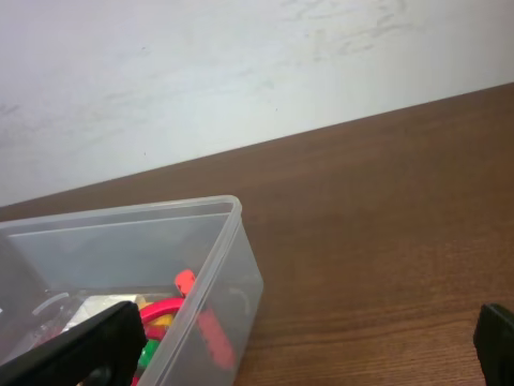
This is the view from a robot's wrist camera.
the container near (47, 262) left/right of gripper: Left.
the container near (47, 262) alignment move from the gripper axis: Left 29 cm and down 16 cm.
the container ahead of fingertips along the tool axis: 25 cm.
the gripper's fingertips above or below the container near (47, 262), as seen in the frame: Below.
